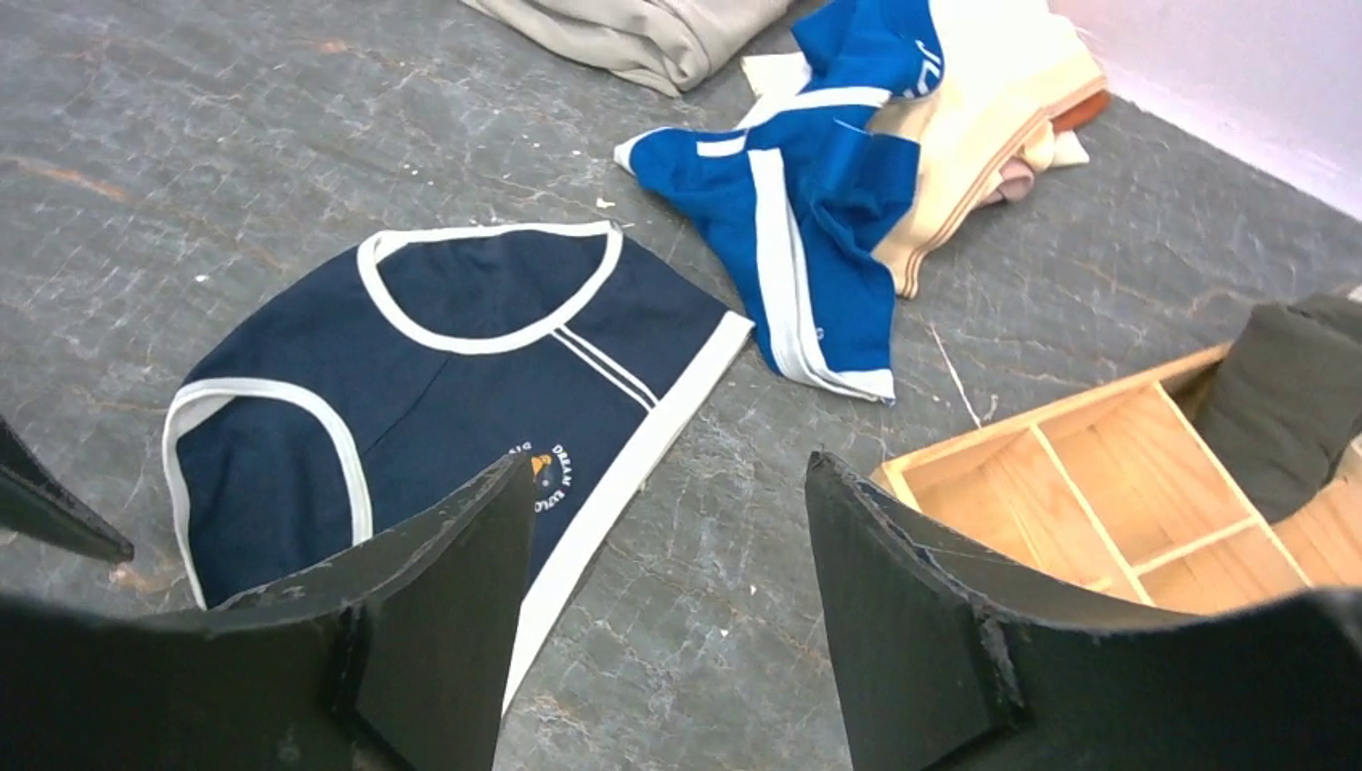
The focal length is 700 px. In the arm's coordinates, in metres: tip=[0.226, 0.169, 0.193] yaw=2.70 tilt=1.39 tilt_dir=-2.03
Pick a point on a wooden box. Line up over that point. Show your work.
Wooden box: pixel (1048, 501)
Going straight down, the gripper lands at: (635, 625)
Error right in the image ≈ 0.187 m
Error up in the image ≈ 0.051 m
Image right, in the arm's axes = (cos(yaw), sin(yaw)) = (cos(2.70), sin(2.70)) = (-0.904, 0.427)
Image up, in the arm's axes = (-sin(yaw), cos(yaw)) = (-0.427, -0.904)
Move = error right · image right + error up · image up = 0.187 · (-0.904, 0.427) + 0.051 · (-0.427, -0.904) = (-0.191, 0.034) m
New position = tip + move = (0.226, 0.169) + (-0.191, 0.034) = (0.035, 0.203) m
Length of the move = √((-0.191)² + 0.034²) = 0.194 m
Lined up before moving (within 0.02 m)? 0.194 ≥ 0.02, so no
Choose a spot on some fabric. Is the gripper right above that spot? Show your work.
Fabric: pixel (469, 344)
Going straight down, the gripper lands at: (635, 625)
Error right in the image ≈ -0.092 m
Error up in the image ≈ 0.141 m
Image right, in the arm's axes = (cos(yaw), sin(yaw)) = (cos(2.70), sin(2.70)) = (-0.904, 0.427)
Image up, in the arm's axes = (-sin(yaw), cos(yaw)) = (-0.427, -0.904)
Move = error right · image right + error up · image up = -0.092 · (-0.904, 0.427) + 0.141 · (-0.427, -0.904) = (0.023, -0.167) m
New position = tip + move = (0.226, 0.169) + (0.023, -0.167) = (0.249, 0.002) m
Length of the move = √(0.023² + (-0.167)²) = 0.169 m
Lined up (within 0.02 m)? 0.169 ≥ 0.02, so no
